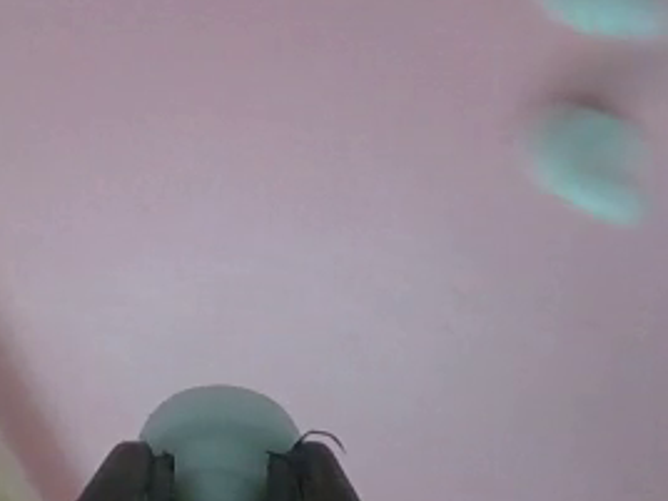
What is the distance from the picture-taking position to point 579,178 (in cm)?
17.1

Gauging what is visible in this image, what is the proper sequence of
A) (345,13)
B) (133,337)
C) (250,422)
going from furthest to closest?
(133,337) → (345,13) → (250,422)

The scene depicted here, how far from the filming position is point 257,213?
0.579ft

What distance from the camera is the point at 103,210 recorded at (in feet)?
0.580

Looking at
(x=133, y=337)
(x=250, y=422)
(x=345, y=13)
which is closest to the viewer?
(x=250, y=422)

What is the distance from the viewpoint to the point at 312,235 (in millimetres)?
178

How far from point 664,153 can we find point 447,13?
1.72 inches

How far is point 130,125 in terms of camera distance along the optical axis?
169 millimetres

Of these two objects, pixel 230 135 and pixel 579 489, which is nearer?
pixel 230 135

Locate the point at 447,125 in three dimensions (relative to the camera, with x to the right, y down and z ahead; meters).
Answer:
(0.019, -0.021, 0.168)

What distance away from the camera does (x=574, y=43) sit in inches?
6.35

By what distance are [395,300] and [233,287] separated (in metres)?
0.030

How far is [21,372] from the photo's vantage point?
19.1cm

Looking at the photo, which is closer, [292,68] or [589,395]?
[292,68]

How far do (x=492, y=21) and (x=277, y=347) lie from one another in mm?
73

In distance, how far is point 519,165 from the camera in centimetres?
17.1

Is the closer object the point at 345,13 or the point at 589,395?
the point at 345,13

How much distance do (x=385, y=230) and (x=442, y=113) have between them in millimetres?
24

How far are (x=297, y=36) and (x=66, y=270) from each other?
64mm

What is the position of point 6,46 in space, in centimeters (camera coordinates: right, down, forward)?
(-5.7, -3.6, 16.3)

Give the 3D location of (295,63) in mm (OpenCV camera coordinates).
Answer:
(-7, -32, 164)

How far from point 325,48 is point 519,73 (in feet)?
0.106

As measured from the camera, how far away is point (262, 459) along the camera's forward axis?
0.095 m
